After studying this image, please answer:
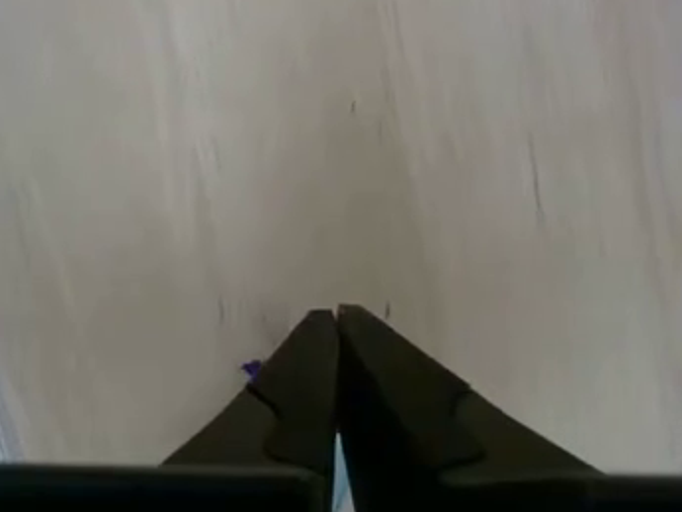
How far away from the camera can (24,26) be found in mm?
127

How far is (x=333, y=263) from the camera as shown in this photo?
5.42 inches

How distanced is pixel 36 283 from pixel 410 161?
3.36 inches

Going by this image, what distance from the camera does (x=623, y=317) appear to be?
14.3cm

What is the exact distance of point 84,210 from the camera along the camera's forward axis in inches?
5.24

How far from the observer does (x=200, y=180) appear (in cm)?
13.4

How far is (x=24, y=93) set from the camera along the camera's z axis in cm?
12.9

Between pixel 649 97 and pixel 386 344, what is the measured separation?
0.086 metres

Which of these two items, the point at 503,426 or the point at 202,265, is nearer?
the point at 503,426

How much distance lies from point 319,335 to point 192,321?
0.054m

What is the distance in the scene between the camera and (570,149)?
138 mm

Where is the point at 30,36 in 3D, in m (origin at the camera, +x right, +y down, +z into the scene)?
(-0.066, -0.047, 0.128)

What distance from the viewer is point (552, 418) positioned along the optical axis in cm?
14.5

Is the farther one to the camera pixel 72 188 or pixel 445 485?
pixel 72 188

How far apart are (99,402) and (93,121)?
6.2cm

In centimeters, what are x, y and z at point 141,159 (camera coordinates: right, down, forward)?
(-4.3, -2.1, 13.2)

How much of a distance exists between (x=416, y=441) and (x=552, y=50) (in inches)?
3.90

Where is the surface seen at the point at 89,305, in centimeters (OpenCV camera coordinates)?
(-5.5, 1.1, 13.6)

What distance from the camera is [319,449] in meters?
0.063

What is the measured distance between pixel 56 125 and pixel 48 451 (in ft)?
0.240

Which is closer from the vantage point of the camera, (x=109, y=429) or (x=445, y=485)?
(x=445, y=485)
